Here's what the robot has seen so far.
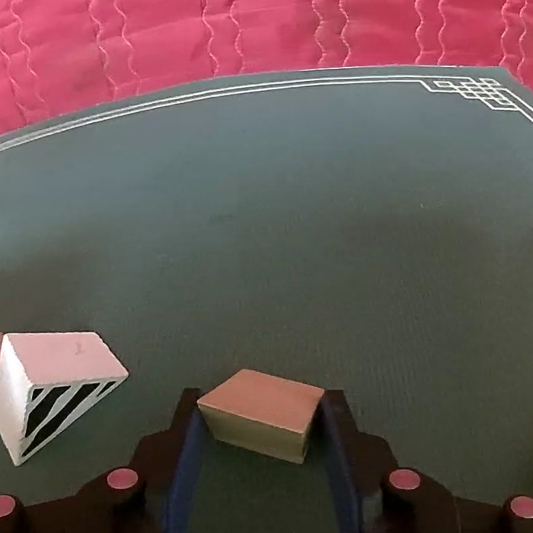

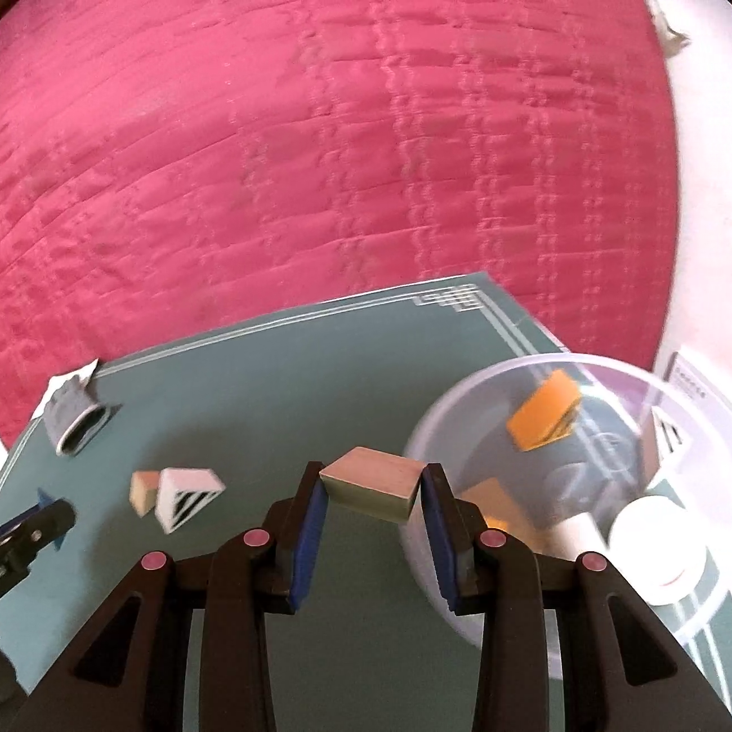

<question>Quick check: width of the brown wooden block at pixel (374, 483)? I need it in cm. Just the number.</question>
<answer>3.2</answer>
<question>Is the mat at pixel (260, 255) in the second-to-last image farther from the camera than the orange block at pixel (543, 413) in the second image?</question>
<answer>no</answer>
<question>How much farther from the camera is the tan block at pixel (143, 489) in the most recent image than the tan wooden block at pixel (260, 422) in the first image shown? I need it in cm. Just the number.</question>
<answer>11.3</answer>
